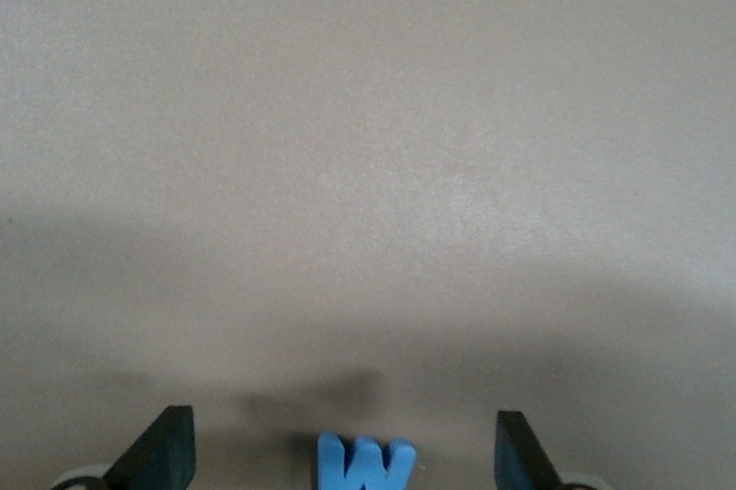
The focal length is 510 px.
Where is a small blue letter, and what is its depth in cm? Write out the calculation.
Position in the image: (340, 488)
Edges: (319, 476), (406, 484)
Span in pixels = √((406 − 319)² + (484 − 476)²) = 87 px
Actual span ≈ 3.5 cm
Distance from the camera = focal length × actual span ÷ span in pixels = 510 × 3.5 ÷ 87 = 20.5 cm
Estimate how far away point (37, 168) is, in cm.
17.1
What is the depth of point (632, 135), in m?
0.237
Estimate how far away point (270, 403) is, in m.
0.196
